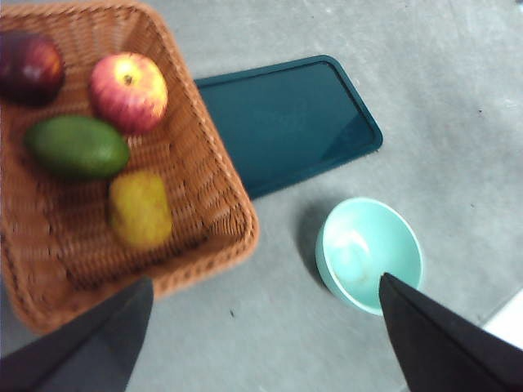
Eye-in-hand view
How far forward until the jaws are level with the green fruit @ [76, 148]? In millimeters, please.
about 204 mm
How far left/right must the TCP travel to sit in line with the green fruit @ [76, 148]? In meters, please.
left: 0.162 m
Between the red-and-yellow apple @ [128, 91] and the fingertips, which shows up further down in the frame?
the fingertips
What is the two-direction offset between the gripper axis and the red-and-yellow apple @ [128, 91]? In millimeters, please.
left: 126 mm, up: 42 mm
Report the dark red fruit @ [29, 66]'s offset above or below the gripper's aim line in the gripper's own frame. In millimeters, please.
up: 64 mm
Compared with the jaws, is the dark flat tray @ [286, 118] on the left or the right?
right
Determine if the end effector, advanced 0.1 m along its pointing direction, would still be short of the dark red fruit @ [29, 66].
yes
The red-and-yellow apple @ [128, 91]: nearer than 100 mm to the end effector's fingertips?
no
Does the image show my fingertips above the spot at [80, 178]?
no
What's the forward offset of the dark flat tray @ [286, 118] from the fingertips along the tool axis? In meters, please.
about 0.381 m
